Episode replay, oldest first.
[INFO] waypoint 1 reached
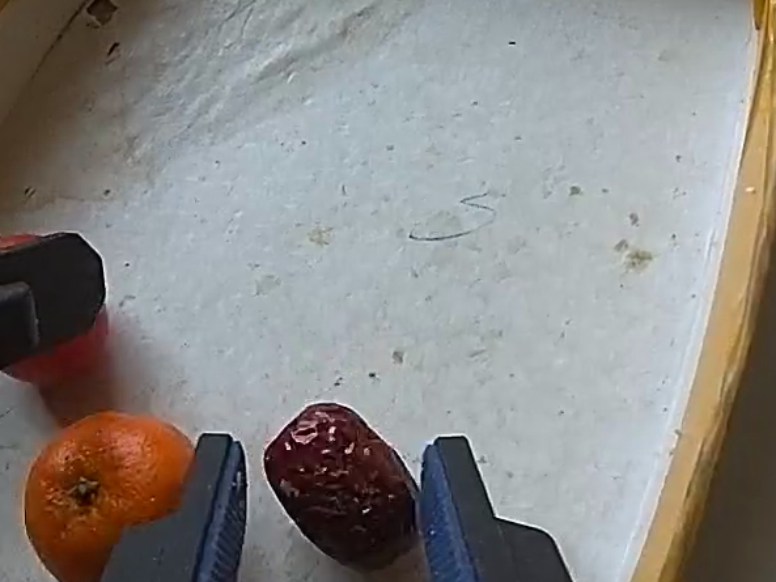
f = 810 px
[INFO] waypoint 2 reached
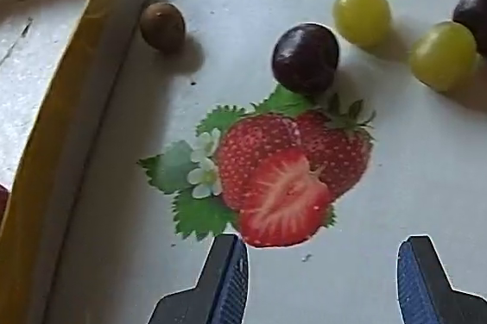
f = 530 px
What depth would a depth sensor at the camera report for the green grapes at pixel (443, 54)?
About 7.3 inches
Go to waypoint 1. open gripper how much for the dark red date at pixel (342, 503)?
About 0.8 inches
